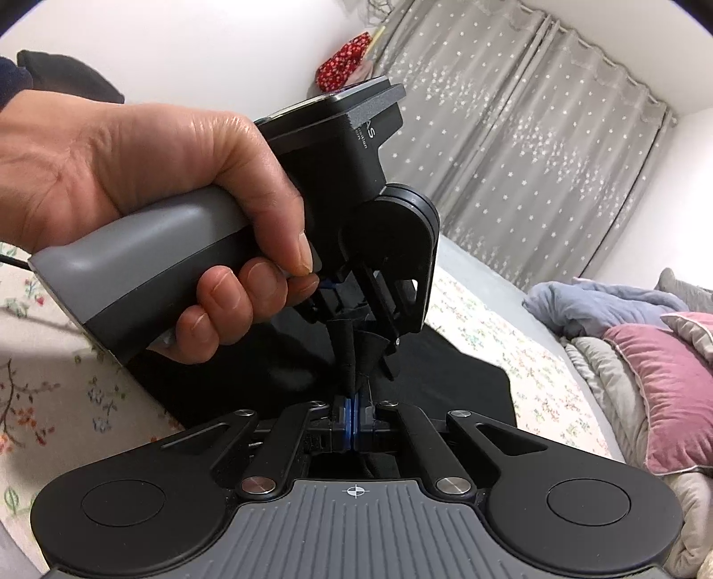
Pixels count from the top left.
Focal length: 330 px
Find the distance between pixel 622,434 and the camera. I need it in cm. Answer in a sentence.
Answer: The camera is separated from pixel 622,434 by 45.7 centimetres.
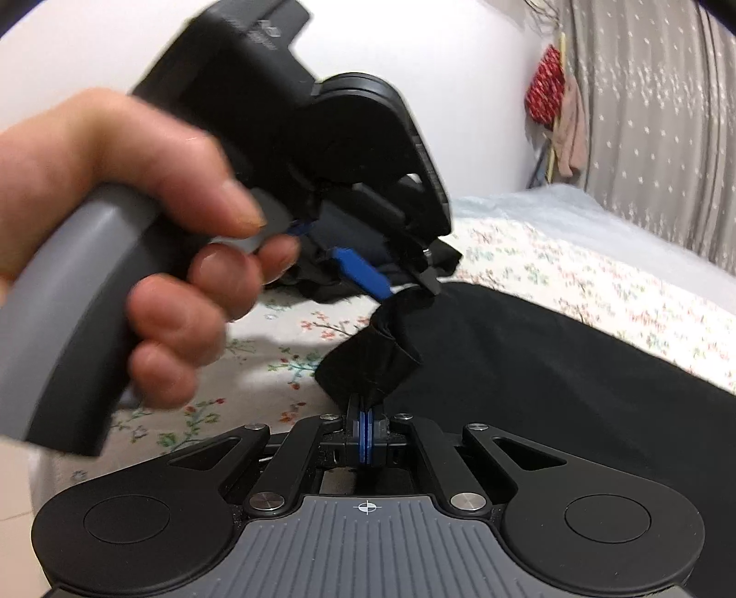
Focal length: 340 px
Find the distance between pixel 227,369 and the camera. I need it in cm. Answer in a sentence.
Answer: The camera is separated from pixel 227,369 by 20.7 centimetres.
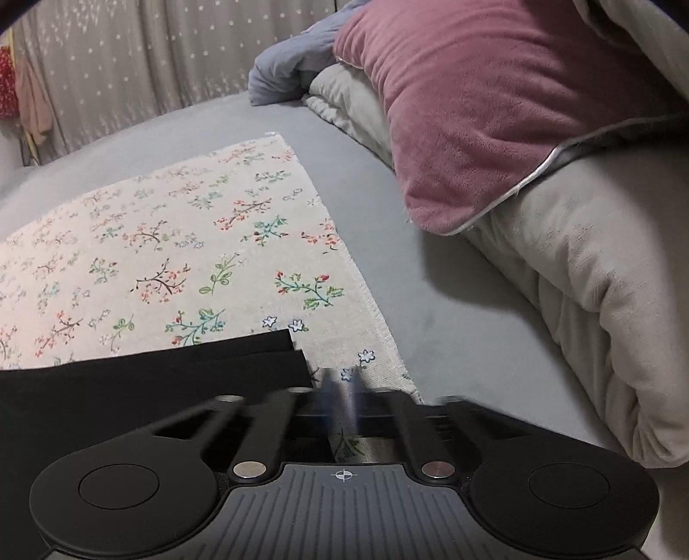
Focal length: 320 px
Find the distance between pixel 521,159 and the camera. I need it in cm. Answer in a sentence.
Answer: The camera is separated from pixel 521,159 by 12.8 centimetres.
